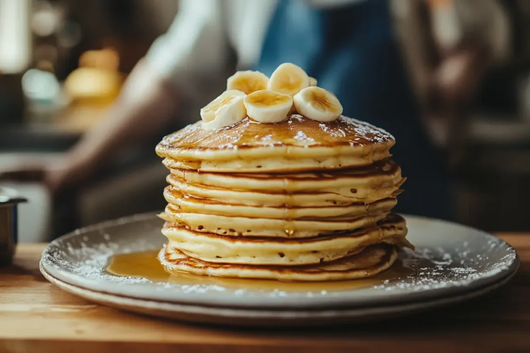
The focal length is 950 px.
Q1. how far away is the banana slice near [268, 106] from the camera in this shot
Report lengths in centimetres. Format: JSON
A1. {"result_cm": 58.8}

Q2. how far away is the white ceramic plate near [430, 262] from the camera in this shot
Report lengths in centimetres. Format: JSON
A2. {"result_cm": 61.2}

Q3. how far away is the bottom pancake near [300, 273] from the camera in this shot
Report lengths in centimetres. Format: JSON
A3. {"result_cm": 55.5}

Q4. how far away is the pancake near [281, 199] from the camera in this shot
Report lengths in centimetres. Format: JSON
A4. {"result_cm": 55.8}

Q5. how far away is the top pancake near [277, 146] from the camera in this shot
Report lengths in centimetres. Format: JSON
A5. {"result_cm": 55.4}

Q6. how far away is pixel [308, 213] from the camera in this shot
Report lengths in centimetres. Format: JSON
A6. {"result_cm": 55.9}

